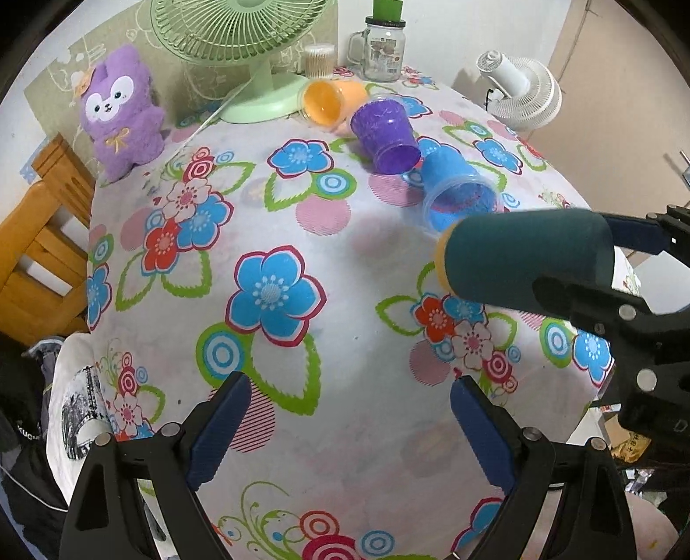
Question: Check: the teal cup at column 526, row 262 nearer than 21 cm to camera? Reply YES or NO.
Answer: YES

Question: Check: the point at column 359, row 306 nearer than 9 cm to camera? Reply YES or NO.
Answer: NO

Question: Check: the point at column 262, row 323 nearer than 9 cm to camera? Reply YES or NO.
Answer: NO

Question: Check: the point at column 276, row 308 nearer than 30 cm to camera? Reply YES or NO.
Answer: YES

